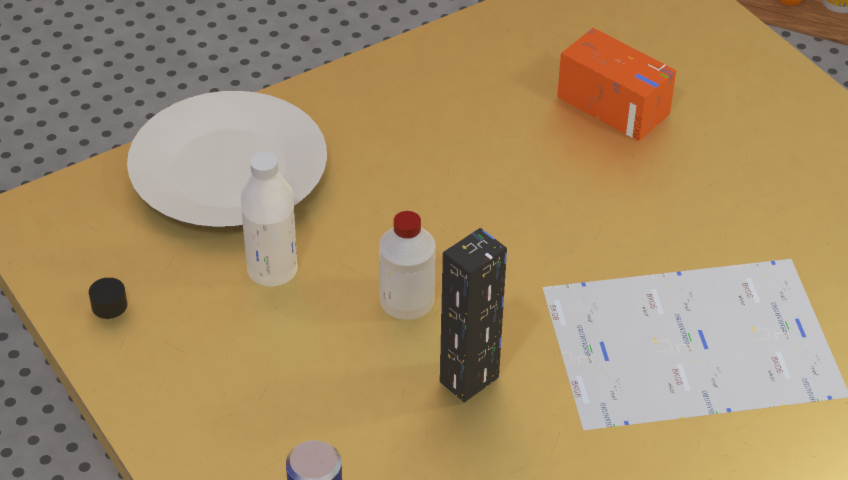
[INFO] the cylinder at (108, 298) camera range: 1.93 m
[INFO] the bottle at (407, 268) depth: 1.88 m
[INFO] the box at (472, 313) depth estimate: 1.76 m
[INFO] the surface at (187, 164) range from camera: 2.11 m
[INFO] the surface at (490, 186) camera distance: 2.10 m
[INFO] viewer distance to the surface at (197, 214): 2.04 m
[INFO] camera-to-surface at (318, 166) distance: 2.09 m
